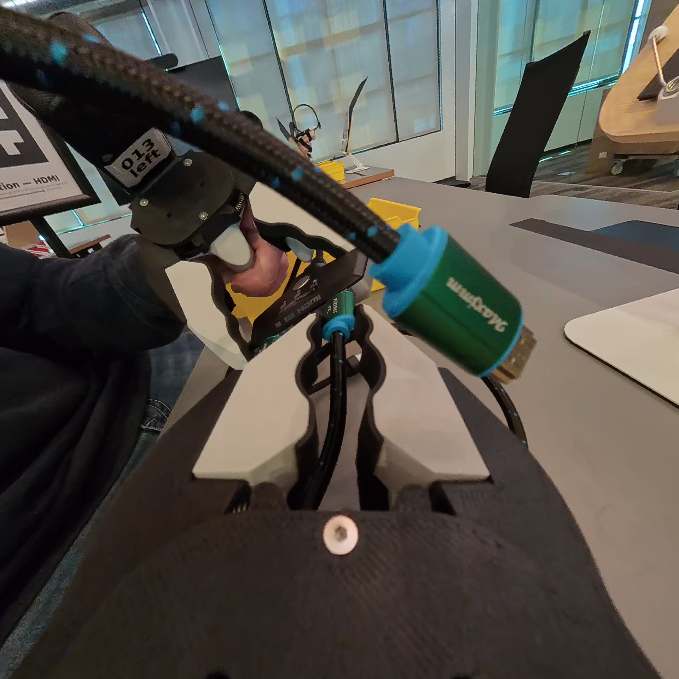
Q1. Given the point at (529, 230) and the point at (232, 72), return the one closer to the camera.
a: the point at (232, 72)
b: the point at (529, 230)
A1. b: the point at (529, 230)

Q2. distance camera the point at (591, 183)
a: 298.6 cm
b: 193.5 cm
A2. a: 298.6 cm

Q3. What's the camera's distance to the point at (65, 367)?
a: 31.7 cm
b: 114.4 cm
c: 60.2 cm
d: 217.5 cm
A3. a: 31.7 cm

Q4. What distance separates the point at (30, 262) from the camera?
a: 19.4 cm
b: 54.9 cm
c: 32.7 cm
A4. c: 32.7 cm

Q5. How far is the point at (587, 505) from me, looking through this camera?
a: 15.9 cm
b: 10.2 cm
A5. a: 15.9 cm

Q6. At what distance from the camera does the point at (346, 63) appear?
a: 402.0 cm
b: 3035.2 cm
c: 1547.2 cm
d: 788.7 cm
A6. a: 402.0 cm

